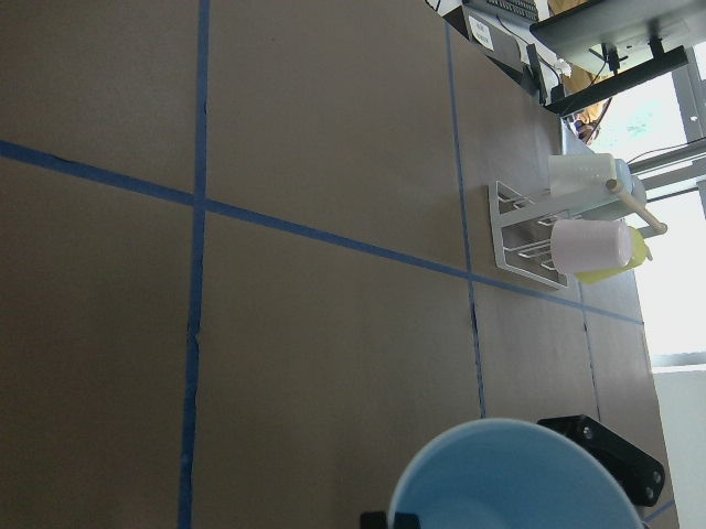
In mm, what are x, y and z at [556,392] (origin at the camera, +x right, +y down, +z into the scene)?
(315, 195, 797)

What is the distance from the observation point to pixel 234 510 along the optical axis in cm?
36.1

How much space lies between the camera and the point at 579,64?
1142 mm

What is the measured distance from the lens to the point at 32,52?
32.4 cm

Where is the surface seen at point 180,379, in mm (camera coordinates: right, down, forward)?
(-119, 77, 352)

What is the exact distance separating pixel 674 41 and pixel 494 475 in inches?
47.27

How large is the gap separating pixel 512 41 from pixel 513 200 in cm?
47.6

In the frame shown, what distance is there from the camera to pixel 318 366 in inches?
17.61

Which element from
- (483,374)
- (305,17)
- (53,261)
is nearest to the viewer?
(53,261)

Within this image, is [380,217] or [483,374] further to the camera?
[483,374]

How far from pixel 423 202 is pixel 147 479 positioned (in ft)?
1.40

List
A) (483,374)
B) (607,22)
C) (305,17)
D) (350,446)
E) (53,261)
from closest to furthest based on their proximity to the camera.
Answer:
(53,261)
(350,446)
(305,17)
(483,374)
(607,22)

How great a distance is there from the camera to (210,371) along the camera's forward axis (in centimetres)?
36.9

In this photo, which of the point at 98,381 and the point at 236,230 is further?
the point at 236,230

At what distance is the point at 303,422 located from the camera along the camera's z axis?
16.64 inches

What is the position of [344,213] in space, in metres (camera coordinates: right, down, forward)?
(-0.009, -0.054, 0.513)

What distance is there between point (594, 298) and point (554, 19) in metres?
0.53

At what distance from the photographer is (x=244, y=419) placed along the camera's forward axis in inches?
15.04

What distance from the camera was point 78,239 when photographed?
0.32m

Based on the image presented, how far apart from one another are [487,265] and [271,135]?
37.9cm

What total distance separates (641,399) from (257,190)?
1040 mm

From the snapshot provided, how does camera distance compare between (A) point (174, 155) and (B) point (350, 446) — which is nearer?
(A) point (174, 155)

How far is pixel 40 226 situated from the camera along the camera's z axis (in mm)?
307
